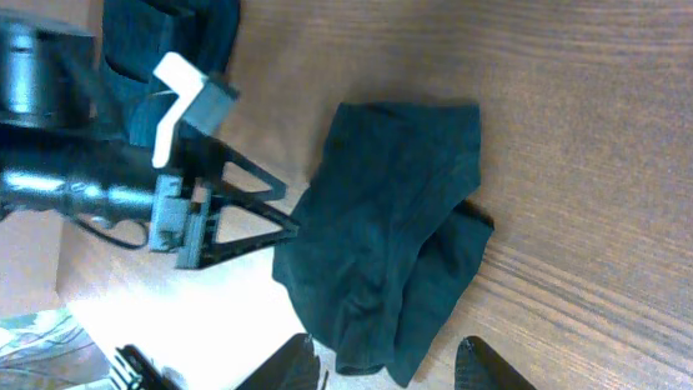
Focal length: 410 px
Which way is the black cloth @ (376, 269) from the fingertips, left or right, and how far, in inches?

Left by 0.3 inches.

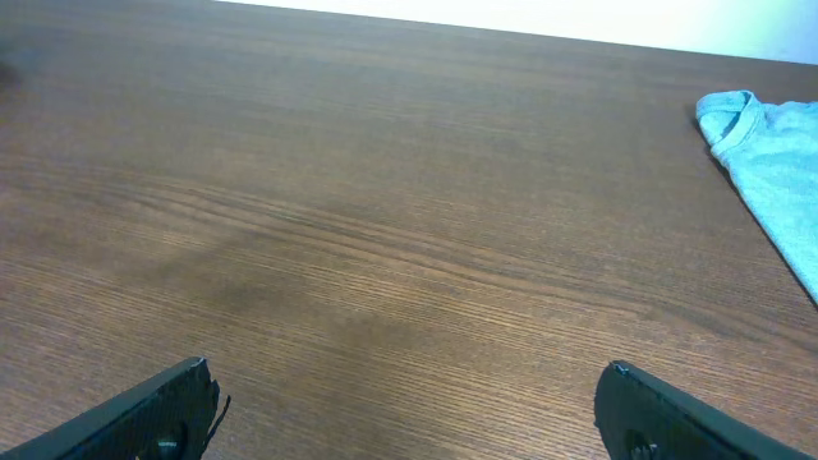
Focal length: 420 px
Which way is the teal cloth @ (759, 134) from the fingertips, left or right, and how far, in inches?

Right by 12.6 inches.

